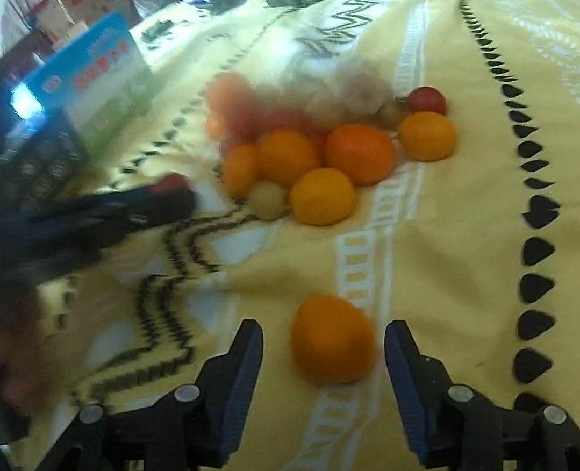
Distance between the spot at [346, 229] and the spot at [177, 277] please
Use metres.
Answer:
Approximately 0.106 metres.
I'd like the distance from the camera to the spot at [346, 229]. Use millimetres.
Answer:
Roughly 184 millimetres from the viewpoint.
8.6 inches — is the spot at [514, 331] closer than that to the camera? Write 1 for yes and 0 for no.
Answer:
1
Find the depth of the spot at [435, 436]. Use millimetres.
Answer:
The camera is 60 millimetres from the spot at [435, 436].
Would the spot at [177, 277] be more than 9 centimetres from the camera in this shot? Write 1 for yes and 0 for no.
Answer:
1
